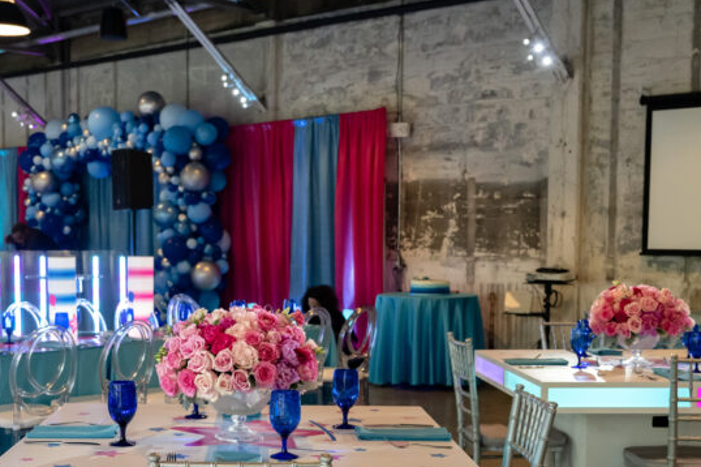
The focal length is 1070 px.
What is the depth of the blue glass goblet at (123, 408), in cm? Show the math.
Endpoints: (122, 379), (122, 446)
Actual span ≈ 19.4 cm
Apparent span = 446 − 379 = 67 px
Distance = focal length × actual span ÷ apparent span = 1070 × 19.4 ÷ 67 = 309.8 cm
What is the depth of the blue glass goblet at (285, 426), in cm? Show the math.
Endpoints: (285, 388), (285, 461)
Actual span ≈ 19.3 cm
Apparent span = 461 − 388 = 73 px
Distance = focal length × actual span ÷ apparent span = 1070 × 19.3 ÷ 73 = 282.9 cm
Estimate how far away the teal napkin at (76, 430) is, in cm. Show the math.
Endpoints: (28, 432), (116, 430)
Actual span ≈ 27.1 cm
Apparent span = √((116 − 28)² + (432 − 430)²) = 88 px
Distance = focal length × actual span ÷ apparent span = 1070 × 27.1 ÷ 88 = 329.5 cm
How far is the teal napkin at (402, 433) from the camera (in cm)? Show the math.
Endpoints: (355, 433), (450, 433)
Actual span ≈ 28.6 cm
Apparent span = 450 − 355 = 95 px
Distance = focal length × actual span ÷ apparent span = 1070 × 28.6 ÷ 95 = 322.1 cm
